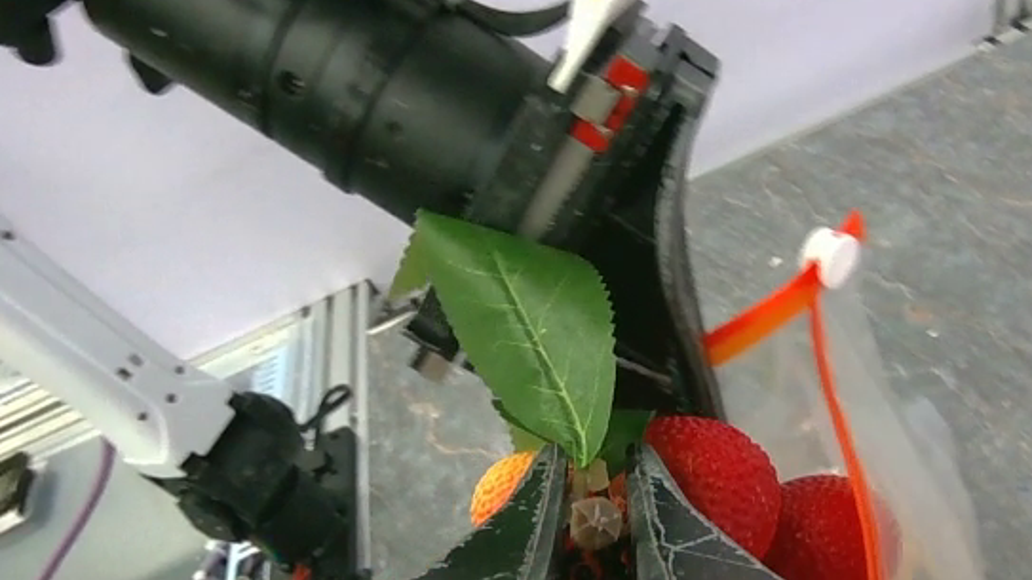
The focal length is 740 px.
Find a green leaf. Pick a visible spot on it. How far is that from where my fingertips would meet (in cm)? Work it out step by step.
Where the fingertips would meet: at (598, 453), depth: about 14.9 cm
Green leaf: at (525, 305), depth: about 15.5 cm
Forward = object depth - fingertip depth = 15.5 - 14.9 = 0.6 cm
Right of the fingertips: about -1.5 cm
Down from the fingertips: about -3.0 cm
Distance = sqrt(forward^2 + right^2 + down^2) = sqrt(0.6^2 + (-1.5)^2 + (-3.0)^2) = 3.4 cm
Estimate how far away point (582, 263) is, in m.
0.168
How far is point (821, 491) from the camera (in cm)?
17.8
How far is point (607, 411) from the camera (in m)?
0.141
